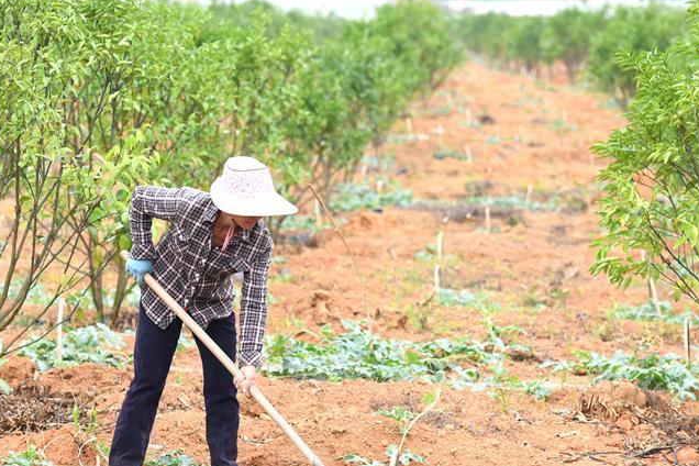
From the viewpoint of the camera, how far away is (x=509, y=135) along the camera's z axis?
45.8 m

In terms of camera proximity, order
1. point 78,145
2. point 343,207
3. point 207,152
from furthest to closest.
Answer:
1. point 343,207
2. point 207,152
3. point 78,145

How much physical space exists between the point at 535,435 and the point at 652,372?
168 cm

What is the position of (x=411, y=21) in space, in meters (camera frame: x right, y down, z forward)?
(1.48, -5.04, 52.50)

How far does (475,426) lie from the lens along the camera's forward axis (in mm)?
12160

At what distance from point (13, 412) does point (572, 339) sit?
651 cm

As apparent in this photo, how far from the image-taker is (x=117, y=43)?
11891 mm

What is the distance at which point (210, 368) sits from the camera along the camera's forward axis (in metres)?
9.85

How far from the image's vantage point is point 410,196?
31.4 metres

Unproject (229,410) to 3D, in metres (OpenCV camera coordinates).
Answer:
(-0.54, 0.80, 9.93)

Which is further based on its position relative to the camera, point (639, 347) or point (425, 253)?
point (425, 253)

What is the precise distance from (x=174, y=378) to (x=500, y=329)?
3.64 m

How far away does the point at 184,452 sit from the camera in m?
10.9

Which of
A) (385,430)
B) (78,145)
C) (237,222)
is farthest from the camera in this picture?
(78,145)

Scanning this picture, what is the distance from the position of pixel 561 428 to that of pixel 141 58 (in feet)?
10.5

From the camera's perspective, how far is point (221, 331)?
991 cm

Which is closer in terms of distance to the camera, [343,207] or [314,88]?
[314,88]

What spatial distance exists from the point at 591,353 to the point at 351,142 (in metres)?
10.5

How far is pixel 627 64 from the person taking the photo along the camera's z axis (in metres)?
11.8

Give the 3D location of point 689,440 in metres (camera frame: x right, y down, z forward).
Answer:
(1.87, 1.14, 12.02)

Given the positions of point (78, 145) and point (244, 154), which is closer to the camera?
point (78, 145)

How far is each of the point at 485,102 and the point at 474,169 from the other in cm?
2164

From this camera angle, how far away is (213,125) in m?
17.7
